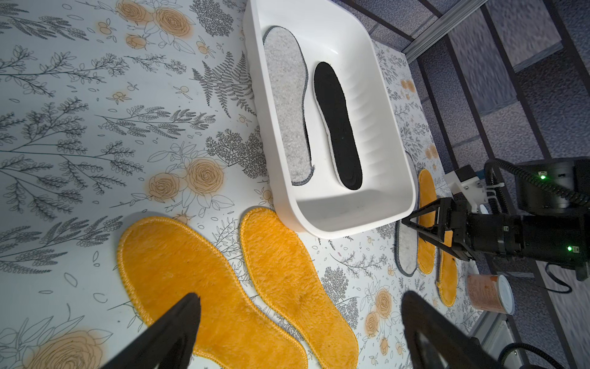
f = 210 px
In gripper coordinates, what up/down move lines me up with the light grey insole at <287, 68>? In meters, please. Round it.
It's 0.09m up in the gripper's frame.
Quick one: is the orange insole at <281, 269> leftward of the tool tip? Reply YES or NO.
YES
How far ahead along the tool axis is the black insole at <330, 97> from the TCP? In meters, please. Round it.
Estimated 0.34m.
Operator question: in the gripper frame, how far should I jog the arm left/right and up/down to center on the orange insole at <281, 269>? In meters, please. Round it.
Shift 0.02m left and 0.11m down.
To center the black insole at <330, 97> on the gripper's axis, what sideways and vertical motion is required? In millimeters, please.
The gripper should go 60mm right and 47mm up.
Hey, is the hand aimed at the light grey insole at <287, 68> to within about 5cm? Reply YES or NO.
NO
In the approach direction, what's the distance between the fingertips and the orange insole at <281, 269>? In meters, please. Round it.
Still 0.12m.
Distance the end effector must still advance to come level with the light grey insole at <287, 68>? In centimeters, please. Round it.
31cm forward.
